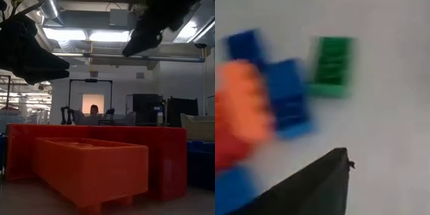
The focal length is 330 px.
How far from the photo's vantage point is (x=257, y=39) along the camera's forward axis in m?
0.301

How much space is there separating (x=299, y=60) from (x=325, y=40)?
3.6 centimetres

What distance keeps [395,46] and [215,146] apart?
0.170 meters

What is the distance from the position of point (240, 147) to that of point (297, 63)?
0.264 ft

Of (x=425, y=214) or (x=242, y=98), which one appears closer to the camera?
(x=425, y=214)

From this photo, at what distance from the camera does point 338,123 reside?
280 mm

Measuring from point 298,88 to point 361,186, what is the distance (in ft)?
0.305

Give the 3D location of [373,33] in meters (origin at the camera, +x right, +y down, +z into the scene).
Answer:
(0.048, -0.070, 0.306)

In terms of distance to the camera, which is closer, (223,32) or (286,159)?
(286,159)

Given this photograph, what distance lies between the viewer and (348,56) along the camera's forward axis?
279 millimetres

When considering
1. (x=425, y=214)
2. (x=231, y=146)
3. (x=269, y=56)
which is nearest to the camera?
(x=425, y=214)

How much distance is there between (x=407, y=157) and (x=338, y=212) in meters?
0.173

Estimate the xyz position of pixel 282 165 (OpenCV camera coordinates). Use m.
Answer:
(-0.030, 0.047, 0.277)

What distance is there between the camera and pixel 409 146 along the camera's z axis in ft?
0.848

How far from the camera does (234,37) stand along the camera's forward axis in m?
0.307

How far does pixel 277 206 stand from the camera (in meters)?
0.068

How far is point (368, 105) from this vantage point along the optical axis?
0.280m

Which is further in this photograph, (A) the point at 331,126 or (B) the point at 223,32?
(B) the point at 223,32

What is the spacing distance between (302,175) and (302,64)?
0.233 meters

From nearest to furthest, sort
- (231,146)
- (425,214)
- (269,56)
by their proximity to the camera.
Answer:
(425,214) < (231,146) < (269,56)

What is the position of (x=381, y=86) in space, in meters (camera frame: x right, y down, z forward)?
(0.052, -0.018, 0.284)

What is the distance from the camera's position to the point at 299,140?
282mm

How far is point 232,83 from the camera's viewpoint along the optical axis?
27.9cm
